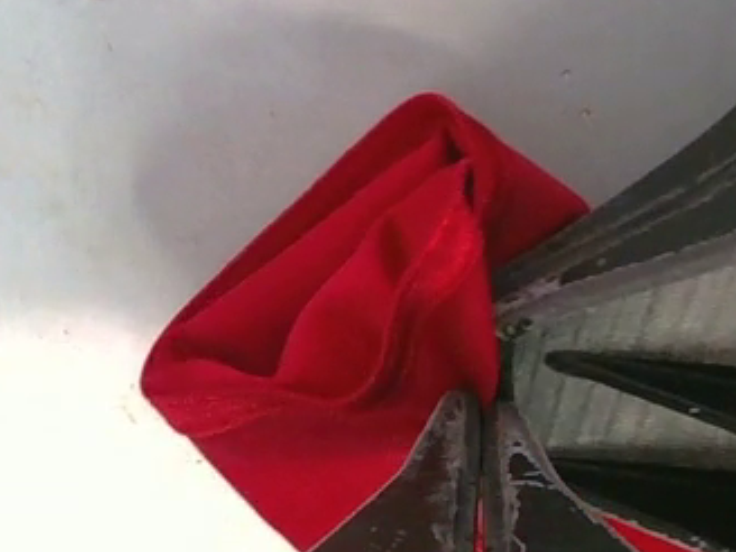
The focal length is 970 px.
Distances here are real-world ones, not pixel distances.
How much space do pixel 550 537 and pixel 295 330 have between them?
7.6cm

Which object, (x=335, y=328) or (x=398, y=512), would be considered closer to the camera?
(x=398, y=512)

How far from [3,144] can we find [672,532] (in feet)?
0.397

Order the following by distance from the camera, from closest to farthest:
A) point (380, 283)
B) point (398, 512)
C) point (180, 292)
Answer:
point (398, 512)
point (380, 283)
point (180, 292)

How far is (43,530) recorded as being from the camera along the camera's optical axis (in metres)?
0.180

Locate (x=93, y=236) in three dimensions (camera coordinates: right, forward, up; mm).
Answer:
(-44, 165, 6)

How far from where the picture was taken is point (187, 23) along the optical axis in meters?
0.158

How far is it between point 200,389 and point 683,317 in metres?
0.078

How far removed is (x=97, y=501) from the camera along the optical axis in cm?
18.0

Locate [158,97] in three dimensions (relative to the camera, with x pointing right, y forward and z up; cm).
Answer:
(-3.3, 16.0, 2.8)

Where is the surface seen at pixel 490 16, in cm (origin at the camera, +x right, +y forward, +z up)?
(2.1, 16.5, 4.4)

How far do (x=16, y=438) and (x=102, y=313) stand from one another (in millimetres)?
27

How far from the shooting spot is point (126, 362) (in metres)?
0.173

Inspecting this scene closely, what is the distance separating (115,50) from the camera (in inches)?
6.19

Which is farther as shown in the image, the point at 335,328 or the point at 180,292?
the point at 180,292

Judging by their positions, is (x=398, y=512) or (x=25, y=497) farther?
(x=25, y=497)

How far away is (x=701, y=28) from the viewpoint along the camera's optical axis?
0.172 meters

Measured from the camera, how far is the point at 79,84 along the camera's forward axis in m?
0.158

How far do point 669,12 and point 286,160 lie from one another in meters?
0.073

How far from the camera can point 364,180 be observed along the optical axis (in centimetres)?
16.3

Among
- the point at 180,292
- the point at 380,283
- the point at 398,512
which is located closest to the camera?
the point at 398,512

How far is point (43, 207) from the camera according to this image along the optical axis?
16.3cm
